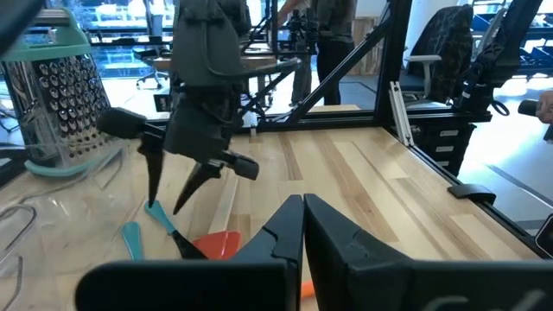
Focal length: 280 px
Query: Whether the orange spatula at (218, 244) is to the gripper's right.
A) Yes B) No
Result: B)
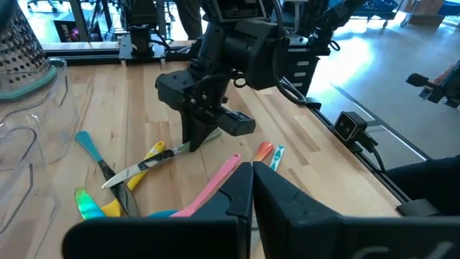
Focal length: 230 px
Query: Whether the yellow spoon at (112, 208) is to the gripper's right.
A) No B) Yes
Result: A)
